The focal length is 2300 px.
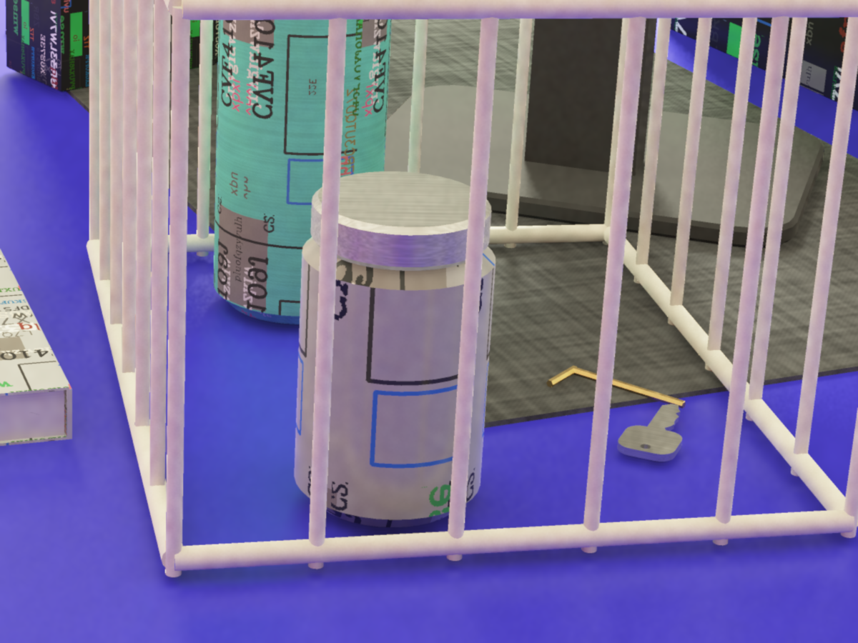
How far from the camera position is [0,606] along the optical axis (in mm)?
721

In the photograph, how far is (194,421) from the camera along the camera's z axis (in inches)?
33.68

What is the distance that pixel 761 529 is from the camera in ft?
2.563

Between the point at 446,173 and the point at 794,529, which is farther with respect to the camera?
the point at 446,173

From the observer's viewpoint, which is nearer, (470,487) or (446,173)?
(470,487)

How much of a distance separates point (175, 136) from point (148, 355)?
0.485ft

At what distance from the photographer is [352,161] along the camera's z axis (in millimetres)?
918

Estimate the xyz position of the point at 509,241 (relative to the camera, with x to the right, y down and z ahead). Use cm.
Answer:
(3.6, -3.6, 103.8)

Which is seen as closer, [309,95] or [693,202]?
[309,95]

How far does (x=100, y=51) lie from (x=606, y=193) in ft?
0.913

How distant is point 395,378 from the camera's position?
753mm

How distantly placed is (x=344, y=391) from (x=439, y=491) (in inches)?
1.92

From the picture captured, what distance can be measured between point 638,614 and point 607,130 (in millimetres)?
415

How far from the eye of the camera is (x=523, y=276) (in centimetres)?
100.7

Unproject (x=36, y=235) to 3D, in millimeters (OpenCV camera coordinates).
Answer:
(-176, -39, 1028)

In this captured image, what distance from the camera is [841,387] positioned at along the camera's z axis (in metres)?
0.919

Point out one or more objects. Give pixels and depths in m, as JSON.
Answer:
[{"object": "jar", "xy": [393, 348], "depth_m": 0.749}, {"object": "key", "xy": [653, 437], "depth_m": 0.852}]

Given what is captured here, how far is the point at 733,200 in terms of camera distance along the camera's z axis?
35.20 inches
